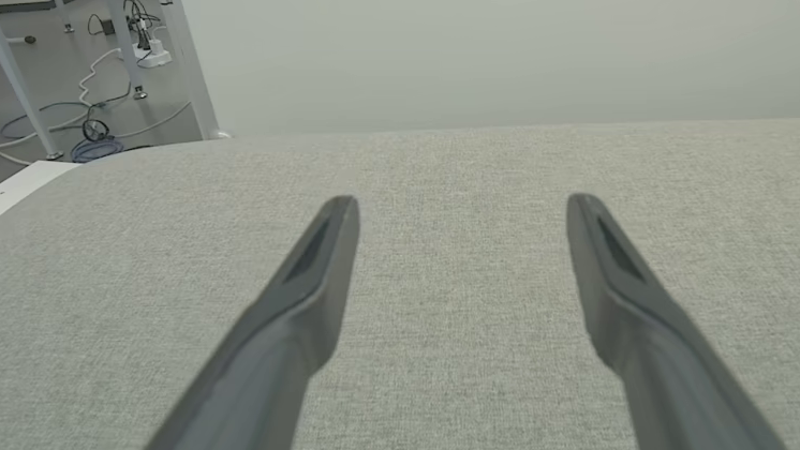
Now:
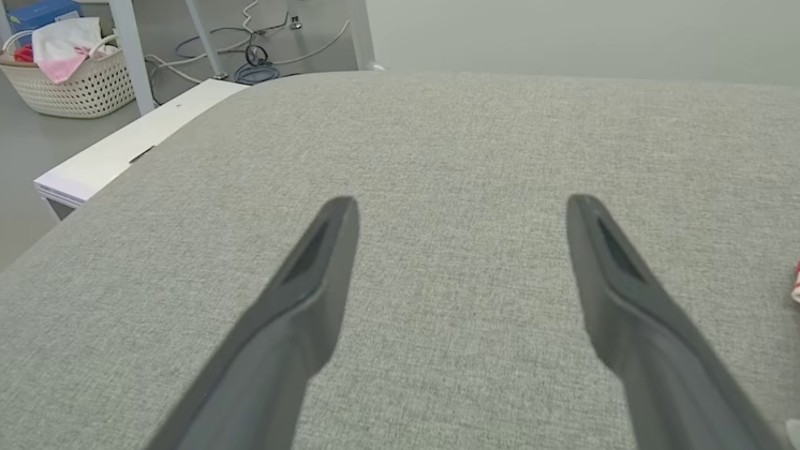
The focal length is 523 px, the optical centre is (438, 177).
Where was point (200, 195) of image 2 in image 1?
[15, 283]
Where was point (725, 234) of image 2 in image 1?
[497, 252]
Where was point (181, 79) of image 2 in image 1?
[8, 163]
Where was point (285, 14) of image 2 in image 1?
[128, 84]
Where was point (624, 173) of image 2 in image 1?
[422, 211]
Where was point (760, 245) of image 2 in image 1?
[523, 258]
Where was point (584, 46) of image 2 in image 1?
[414, 100]
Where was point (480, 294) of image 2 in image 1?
hidden
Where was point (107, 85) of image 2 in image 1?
out of view
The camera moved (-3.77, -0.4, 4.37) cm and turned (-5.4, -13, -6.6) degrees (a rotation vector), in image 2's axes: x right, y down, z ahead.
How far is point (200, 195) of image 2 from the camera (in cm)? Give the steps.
In image 1: (15, 283)
Lens distortion: too large to triangulate
Estimated depth ≈ 32.1 cm
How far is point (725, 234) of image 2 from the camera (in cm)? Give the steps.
In image 1: (497, 252)
Lens distortion: small
With the camera's turn undone = (497, 252) rotated by (5.4, 13, 6.6) degrees = (614, 218)
Disparity in x = 614 - 725 = -111 px
Pixels from centre = 614 - 438 = 176 px
Depth = (focal length × move right - pixels from centre × move ahead) / disparity = (523 × (-3.77) - 176 × 4.37) / (-111) = (-1971.71 - 769.12) / (-111) = -2740.83 / (-111) = 24.7 cm
